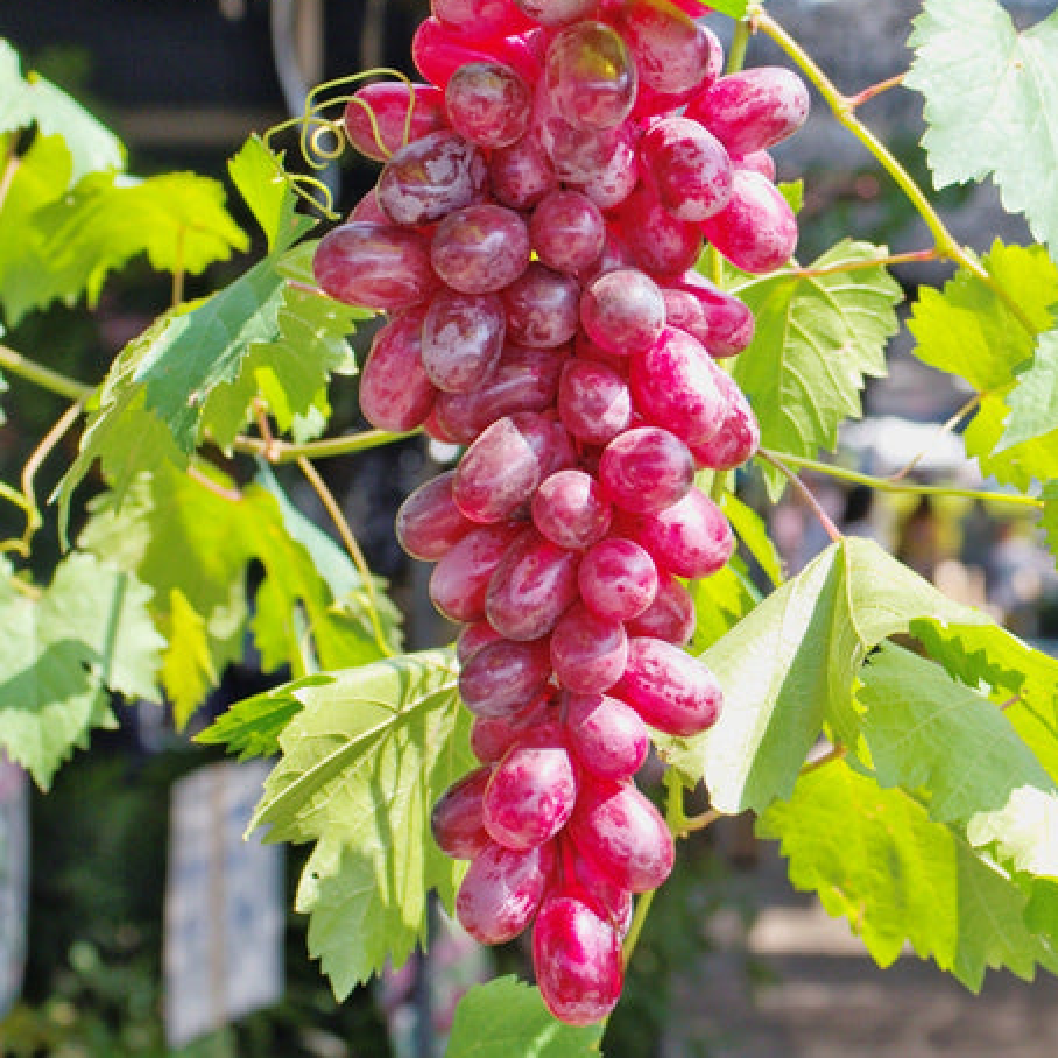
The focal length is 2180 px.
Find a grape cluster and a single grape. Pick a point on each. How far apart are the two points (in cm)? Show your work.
Grape cluster: at (567, 404), depth ≈ 46.8 cm
Single grape: at (376, 266), depth ≈ 46.8 cm
Offset across the image ≈ 5.0 cm
Depth offset = 46.8 - 46.8 = 0.0 cm
Total distance = √(offset across the image² + depth offset²) = √(5.0² + 0.0²) = 5.0 cm
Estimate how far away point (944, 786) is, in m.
0.502
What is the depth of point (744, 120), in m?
0.480
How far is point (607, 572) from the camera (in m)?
0.460
